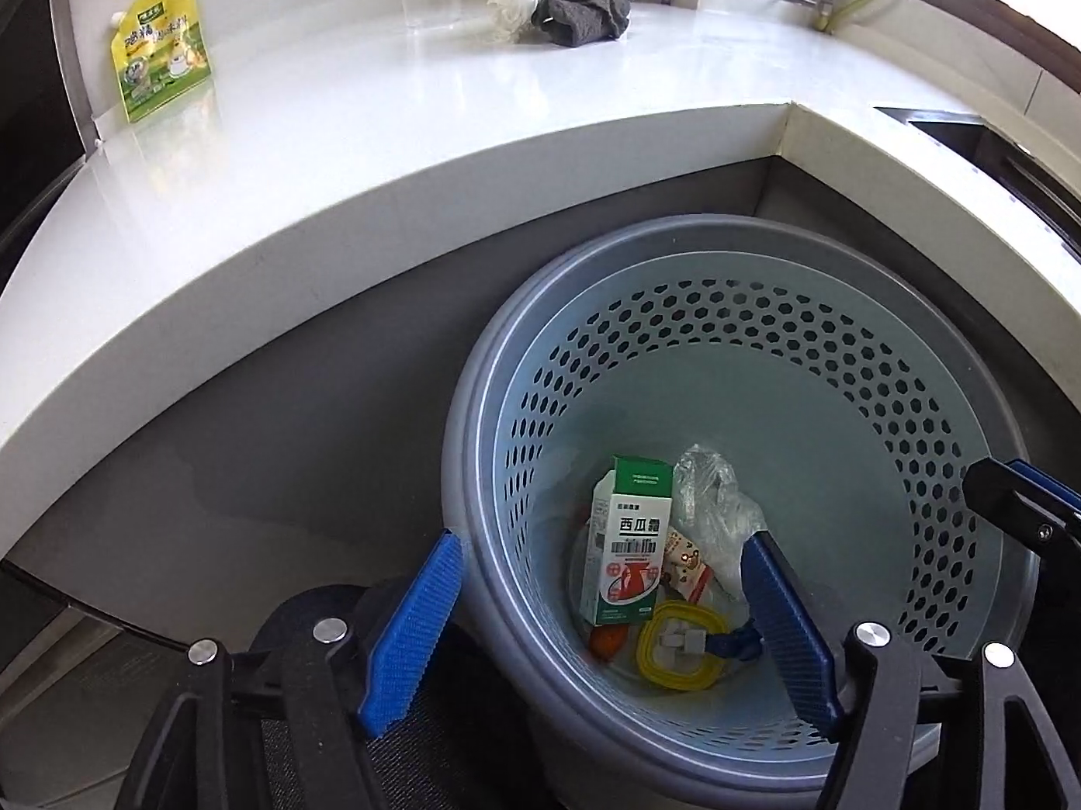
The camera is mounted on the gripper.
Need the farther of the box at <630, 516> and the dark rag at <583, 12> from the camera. The box
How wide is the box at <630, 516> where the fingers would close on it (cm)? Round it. 6 centimetres
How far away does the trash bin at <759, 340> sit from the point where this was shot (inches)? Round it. 11 inches
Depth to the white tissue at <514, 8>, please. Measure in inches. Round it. 8 inches
